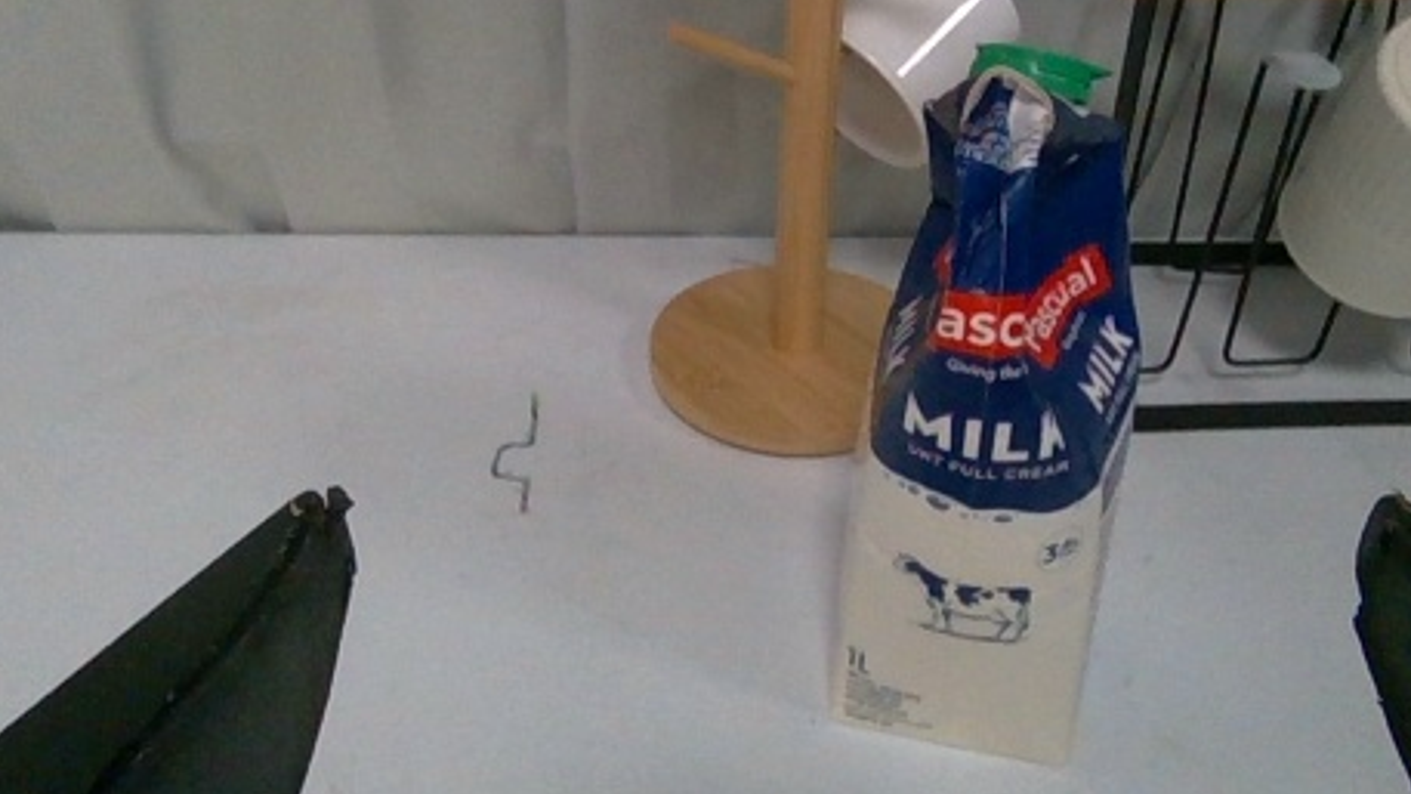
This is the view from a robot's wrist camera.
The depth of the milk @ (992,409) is 0.299 meters.
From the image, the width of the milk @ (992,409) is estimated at 0.070 meters.
